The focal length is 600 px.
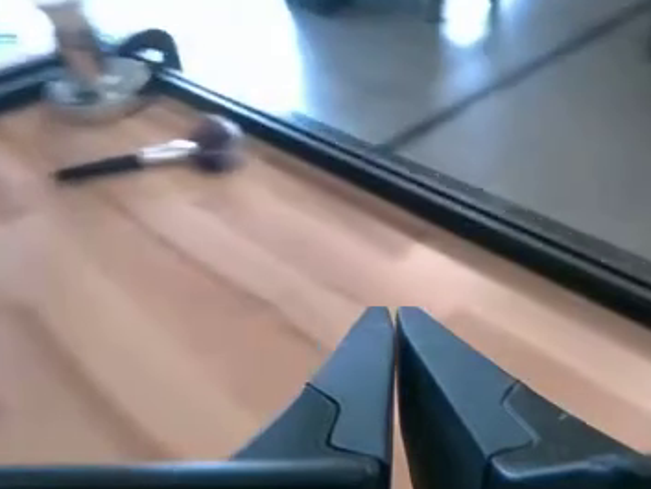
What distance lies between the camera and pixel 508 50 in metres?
2.888

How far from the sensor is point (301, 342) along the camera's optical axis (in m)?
0.336

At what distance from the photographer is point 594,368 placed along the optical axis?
304 mm

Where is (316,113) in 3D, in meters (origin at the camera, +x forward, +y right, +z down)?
(2.489, -0.036, -0.545)

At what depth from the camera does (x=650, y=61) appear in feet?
8.721

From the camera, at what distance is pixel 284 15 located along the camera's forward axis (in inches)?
138.42

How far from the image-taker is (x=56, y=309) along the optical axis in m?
0.374

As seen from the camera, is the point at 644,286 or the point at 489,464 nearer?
the point at 489,464

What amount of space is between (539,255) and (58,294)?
300 mm

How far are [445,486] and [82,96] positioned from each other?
592 millimetres

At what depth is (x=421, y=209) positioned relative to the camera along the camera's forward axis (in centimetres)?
41.8

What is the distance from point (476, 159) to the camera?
6.921ft

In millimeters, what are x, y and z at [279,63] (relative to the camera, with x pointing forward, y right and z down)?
(2963, -226, -896)

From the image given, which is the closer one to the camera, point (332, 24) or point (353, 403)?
point (353, 403)

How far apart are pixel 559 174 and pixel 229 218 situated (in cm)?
178.8

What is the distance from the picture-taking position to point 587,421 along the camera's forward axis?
11.04 inches

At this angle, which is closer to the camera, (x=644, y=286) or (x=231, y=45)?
(x=644, y=286)

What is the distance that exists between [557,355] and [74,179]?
392mm

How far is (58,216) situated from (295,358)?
0.240 metres

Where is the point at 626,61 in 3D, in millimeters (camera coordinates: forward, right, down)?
(2680, 1384, -840)

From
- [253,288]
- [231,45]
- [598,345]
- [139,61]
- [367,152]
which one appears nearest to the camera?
[598,345]

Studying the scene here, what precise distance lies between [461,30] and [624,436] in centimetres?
317.6

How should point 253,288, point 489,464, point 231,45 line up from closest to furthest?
point 489,464 → point 253,288 → point 231,45
